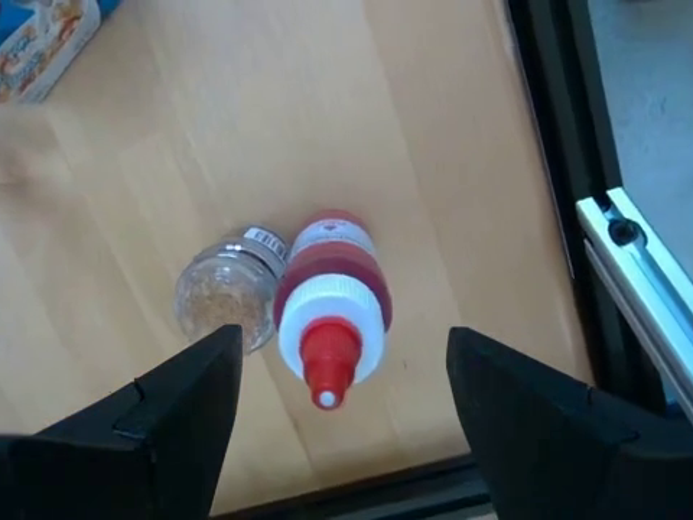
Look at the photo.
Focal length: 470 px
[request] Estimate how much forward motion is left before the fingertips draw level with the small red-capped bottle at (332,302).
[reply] 0.9 centimetres.
